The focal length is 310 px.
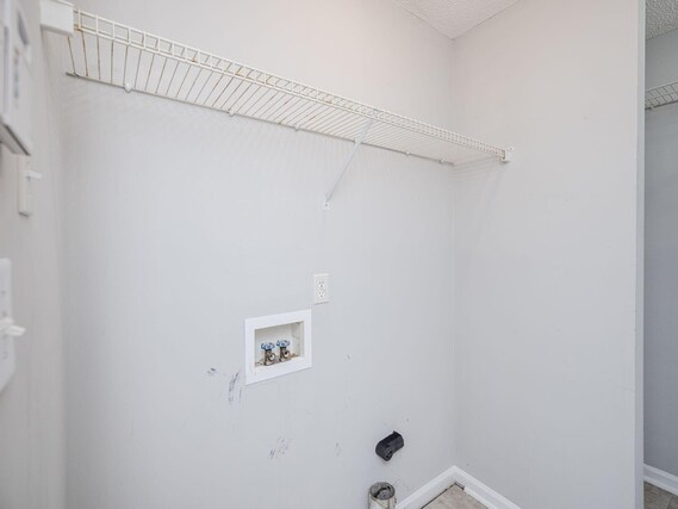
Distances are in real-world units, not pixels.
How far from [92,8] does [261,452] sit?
4.97ft

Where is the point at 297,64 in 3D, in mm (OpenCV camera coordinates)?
(-164, -760, 1254)

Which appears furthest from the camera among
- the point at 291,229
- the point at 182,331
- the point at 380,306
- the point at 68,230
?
the point at 380,306

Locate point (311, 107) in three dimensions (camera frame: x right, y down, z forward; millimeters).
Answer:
(-98, -541, 1151)

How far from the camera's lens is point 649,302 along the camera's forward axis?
182 cm

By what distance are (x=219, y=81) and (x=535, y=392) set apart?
189cm

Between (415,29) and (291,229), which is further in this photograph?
(415,29)

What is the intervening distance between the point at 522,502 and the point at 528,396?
548mm

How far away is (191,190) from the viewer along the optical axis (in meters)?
1.05

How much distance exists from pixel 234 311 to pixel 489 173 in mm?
1448

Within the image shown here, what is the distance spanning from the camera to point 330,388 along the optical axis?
1367 millimetres

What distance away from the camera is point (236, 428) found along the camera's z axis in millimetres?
1136

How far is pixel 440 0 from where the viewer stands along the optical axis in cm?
153

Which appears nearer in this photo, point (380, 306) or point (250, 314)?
point (250, 314)

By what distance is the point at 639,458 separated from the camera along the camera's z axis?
46.1 inches

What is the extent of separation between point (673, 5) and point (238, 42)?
2205 mm

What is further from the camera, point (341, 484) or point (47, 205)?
point (341, 484)

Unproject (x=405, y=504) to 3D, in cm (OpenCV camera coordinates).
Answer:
(35, 131, 161)

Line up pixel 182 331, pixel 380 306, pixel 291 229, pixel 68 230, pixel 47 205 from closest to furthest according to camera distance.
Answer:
pixel 47 205
pixel 68 230
pixel 182 331
pixel 291 229
pixel 380 306

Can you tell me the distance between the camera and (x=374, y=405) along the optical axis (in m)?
1.51

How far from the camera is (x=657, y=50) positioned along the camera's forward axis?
1790 mm

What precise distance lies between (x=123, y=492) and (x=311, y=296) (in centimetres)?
83

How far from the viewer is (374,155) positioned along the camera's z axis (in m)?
1.48
